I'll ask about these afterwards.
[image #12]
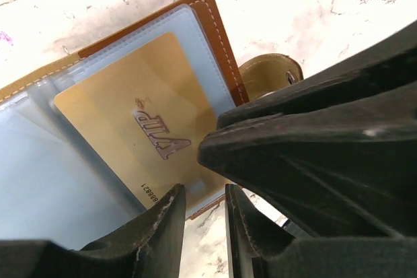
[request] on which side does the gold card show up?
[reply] Left.
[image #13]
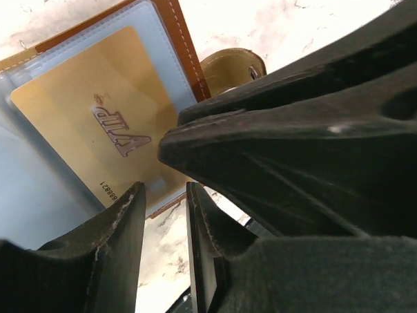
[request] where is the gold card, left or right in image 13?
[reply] Left.
